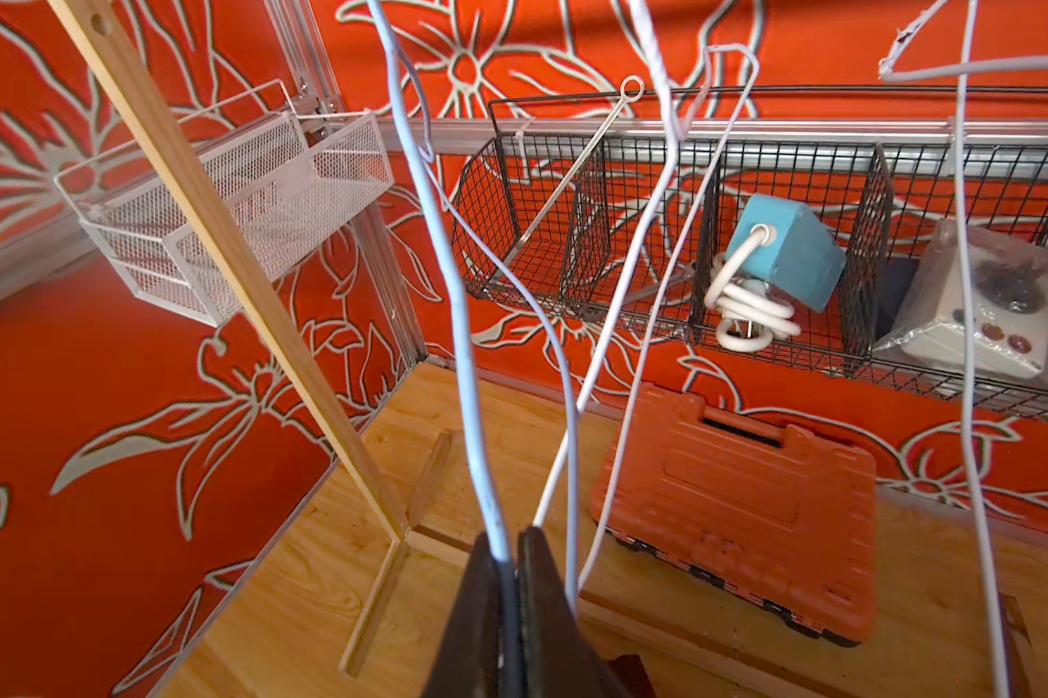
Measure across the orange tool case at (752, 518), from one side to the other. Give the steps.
True size ≈ 18.8 cm
Opposite edges: (730, 592), (780, 428)
Size in the image = √((780 − 730)² + (592 − 428)²) = 171 px
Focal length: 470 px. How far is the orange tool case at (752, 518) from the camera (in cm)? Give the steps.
Depth = focal length × true size ÷ size in the image = 470 × 18.8 ÷ 171 = 51.7 cm
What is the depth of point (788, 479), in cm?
51.4
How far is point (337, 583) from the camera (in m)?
0.569
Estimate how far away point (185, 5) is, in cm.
48.2
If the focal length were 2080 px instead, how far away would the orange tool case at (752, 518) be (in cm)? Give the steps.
Depth = focal length × true size ÷ size in the image = 2080 × 18.8 ÷ 171 = 228.7 cm
